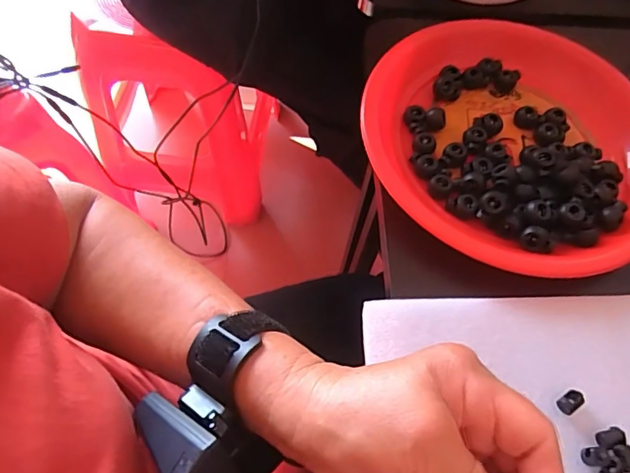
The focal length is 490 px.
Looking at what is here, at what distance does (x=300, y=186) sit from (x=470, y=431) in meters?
1.05

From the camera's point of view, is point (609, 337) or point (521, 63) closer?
point (609, 337)

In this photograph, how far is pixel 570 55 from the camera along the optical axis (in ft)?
1.32

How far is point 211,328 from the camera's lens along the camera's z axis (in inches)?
10.65

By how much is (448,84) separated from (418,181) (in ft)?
0.31

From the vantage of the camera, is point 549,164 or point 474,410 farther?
point 549,164

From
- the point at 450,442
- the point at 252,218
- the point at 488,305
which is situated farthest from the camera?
the point at 252,218

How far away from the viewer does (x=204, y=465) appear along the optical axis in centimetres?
23.5

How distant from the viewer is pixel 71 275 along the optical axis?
0.31m

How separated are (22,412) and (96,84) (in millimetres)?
767

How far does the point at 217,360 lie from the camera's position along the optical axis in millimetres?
256

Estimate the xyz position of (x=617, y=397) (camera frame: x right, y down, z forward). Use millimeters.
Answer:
(178, 94, 289)

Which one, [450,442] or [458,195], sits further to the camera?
[458,195]

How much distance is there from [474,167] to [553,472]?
0.21m

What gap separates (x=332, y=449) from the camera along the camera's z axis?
218 mm

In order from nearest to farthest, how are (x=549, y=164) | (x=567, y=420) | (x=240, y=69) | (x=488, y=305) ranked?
(x=567, y=420), (x=488, y=305), (x=549, y=164), (x=240, y=69)

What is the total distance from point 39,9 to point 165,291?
1.65 metres

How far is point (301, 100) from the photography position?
2.665 ft

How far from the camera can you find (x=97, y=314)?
0.993 feet

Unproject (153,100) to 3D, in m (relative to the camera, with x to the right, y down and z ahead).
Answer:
(-0.452, -0.379, 1.348)

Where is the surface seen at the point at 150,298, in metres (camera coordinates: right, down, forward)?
(-0.099, 0.037, 0.293)

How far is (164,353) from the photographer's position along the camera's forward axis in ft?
0.94

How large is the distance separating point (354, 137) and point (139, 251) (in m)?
0.63
